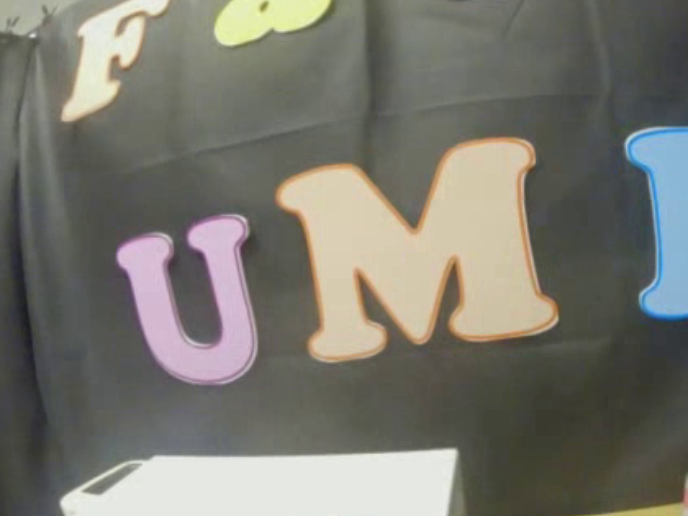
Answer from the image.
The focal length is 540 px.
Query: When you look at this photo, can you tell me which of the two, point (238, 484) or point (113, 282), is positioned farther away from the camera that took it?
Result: Point (113, 282).
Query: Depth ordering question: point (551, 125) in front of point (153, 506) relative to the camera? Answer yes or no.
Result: No.
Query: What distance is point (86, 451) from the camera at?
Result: 959 mm.
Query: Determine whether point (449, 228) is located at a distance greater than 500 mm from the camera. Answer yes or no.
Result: Yes.
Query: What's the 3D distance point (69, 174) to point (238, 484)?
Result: 788 mm.
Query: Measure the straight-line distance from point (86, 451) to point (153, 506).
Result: 598 mm.
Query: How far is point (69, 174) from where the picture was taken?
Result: 959 mm.
